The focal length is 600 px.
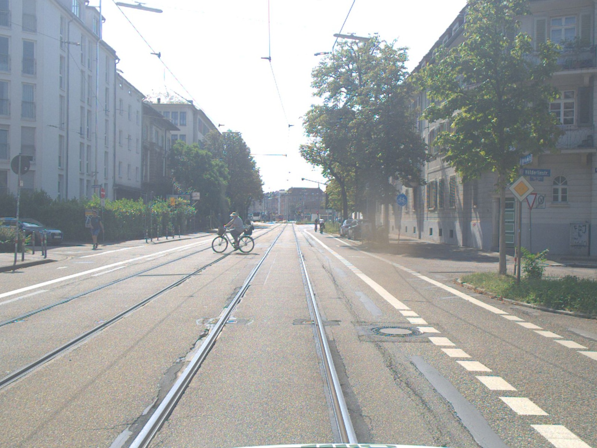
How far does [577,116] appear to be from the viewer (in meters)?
26.8

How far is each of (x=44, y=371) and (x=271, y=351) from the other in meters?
2.45

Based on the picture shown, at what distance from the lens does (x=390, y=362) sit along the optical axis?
6.50 metres

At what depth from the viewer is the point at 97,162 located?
2028 inches

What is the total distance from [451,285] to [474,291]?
0.98m

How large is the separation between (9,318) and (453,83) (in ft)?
37.5

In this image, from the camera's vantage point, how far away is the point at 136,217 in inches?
1604

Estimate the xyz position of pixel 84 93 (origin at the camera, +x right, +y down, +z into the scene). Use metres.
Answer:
(-16.92, -9.87, 48.29)

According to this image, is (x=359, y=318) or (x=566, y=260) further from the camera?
(x=566, y=260)

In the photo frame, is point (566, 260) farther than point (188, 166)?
No

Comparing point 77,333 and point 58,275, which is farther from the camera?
point 58,275

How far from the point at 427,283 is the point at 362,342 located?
7.56 metres

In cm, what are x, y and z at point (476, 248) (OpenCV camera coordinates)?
(905, 120, 3040)

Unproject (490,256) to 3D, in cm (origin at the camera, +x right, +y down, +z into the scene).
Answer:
(850, 138, 2645)

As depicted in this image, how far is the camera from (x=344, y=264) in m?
20.4

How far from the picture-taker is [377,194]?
3347 centimetres

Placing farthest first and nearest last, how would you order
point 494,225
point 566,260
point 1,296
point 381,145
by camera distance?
1. point 381,145
2. point 494,225
3. point 566,260
4. point 1,296

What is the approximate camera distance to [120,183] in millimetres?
58412

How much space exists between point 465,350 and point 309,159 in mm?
50032

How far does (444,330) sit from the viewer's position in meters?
8.54

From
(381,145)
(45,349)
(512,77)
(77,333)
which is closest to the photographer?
(45,349)

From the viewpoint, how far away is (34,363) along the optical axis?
6.45 meters

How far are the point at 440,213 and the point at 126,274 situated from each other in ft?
84.1
